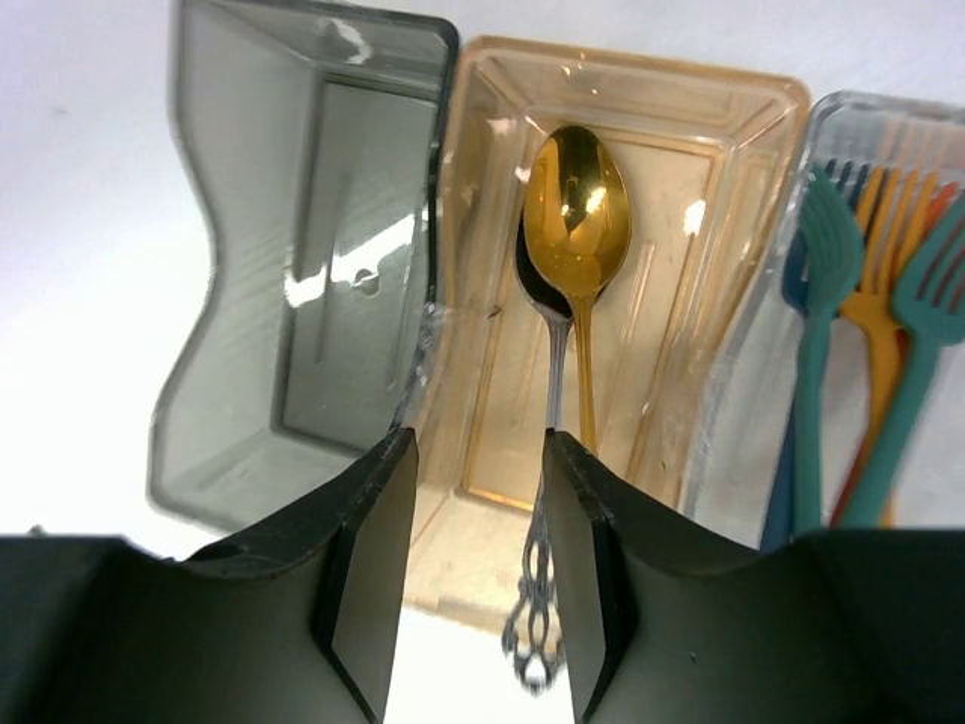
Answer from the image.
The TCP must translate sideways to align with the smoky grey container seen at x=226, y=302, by 9 centimetres to the left.
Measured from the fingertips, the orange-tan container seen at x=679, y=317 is 9 centimetres away.
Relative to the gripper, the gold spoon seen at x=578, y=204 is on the right.
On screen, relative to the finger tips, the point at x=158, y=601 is lower.
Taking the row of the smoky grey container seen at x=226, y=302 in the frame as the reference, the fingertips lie below it.
